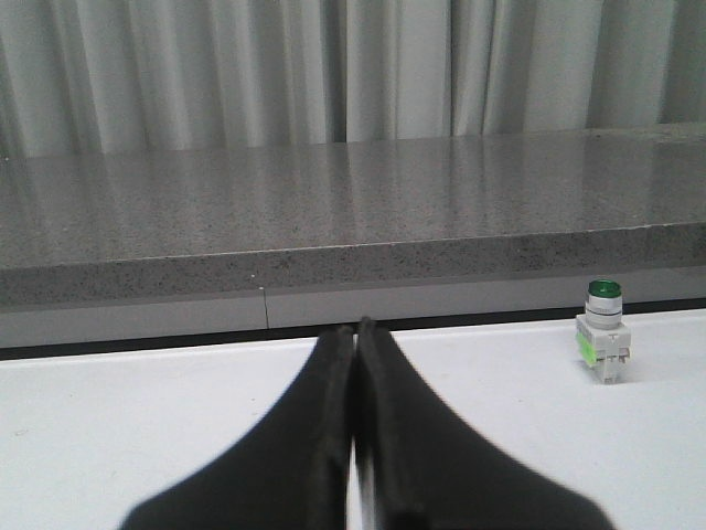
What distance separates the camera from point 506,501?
0.06 m

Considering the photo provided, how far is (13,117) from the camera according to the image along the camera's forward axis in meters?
1.10

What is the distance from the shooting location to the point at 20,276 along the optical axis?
19.77 inches

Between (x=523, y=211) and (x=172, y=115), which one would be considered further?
(x=172, y=115)

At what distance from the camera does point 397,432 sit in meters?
0.08

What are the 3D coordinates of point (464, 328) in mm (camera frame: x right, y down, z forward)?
(112, 89, 548)

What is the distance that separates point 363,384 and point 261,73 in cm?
105.9

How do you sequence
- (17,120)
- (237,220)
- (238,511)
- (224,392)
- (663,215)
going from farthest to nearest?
(17,120)
(237,220)
(663,215)
(224,392)
(238,511)

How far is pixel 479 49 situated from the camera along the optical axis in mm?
1073

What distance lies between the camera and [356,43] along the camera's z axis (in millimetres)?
1059

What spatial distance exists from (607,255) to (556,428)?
0.667 feet

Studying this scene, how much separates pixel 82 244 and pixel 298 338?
240mm

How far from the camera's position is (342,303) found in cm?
54.1

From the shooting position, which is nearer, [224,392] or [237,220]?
[224,392]

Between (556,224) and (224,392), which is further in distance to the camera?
(556,224)

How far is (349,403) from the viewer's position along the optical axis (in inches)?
3.99

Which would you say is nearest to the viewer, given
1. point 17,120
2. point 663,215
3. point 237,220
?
point 663,215

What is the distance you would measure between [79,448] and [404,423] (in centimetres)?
40.9

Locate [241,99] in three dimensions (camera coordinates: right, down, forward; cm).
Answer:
(-23.1, -28.7, 111.0)

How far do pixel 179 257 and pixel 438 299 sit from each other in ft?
0.83

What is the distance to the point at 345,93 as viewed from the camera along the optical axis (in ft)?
3.63

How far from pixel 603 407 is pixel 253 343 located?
31.8 centimetres

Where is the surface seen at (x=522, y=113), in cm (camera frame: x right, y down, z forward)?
(36.8, -27.8, 118.8)
